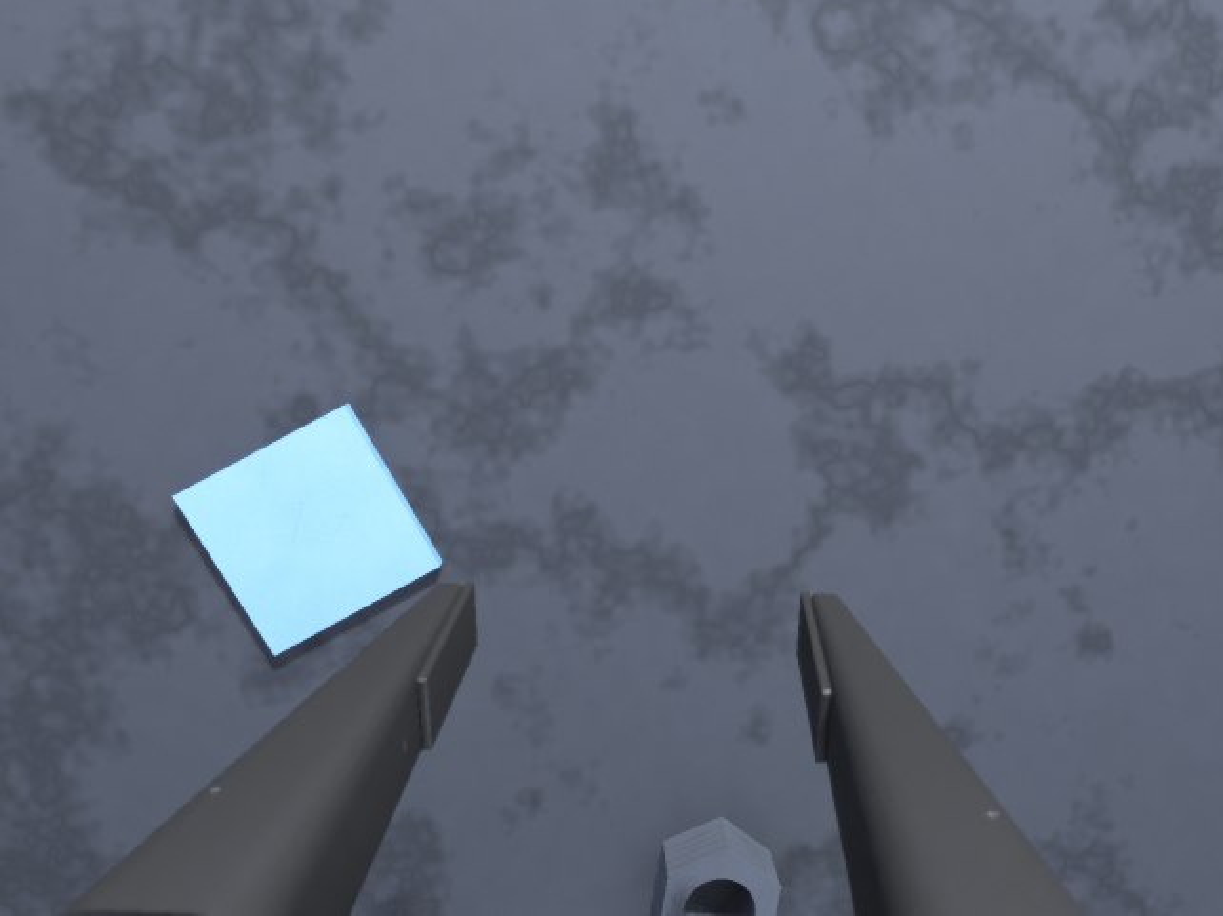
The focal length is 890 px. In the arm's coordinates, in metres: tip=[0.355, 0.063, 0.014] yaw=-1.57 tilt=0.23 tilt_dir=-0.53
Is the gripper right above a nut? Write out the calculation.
Nut: at (715, 859)
Going straight down, the gripper lands at: (623, 514)
Offset right in the picture ≈ 0.026 m
Offset up in the picture ≈ -0.092 m
Picture right, in the arm's axes = (cos(yaw), sin(yaw)) = (cos(-1.57), sin(-1.57)) = (0.001, -1.000)
Picture up, in the arm's axes = (-sin(yaw), cos(yaw)) = (1.000, 0.001)
Move = offset right × picture right + offset up × picture up = 0.026 × (0.001, -1.000) + (-0.092) × (1.000, 0.001) = (-0.092, -0.026) m
Target = tip + move = (0.355, 0.063) + (-0.092, -0.026) = (0.263, 0.037) m
Distance to move = √((-0.092)² + (-0.026)²) = 0.096 m
Lined up (within 0.02 m)? 0.096 ≥ 0.02, so no
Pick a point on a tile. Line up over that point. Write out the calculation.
Tile: at (309, 530)
Going straight down, the gripper lands at: (623, 514)
Offset right in the picture ≈ -0.084 m
Offset up in the picture ≈ -0.003 m
Picture right, in the arm's axes = (cos(yaw), sin(yaw)) = (cos(-1.57), sin(-1.57)) = (0.001, -1.000)
Picture up, in the arm's axes = (-sin(yaw), cos(yaw)) = (1.000, 0.001)
Move = offset right × picture right + offset up × picture up = -0.084 × (0.001, -1.000) + (-0.003) × (1.000, 0.001) = (-0.003, 0.084) m
Target = tip + move = (0.355, 0.063) + (-0.003, 0.084) = (0.352, 0.147) m
Distance to move = √((-0.003)² + 0.084²) = 0.084 m
Lined up before the move (within 0.02 m)? 0.084 ≥ 0.02, so no
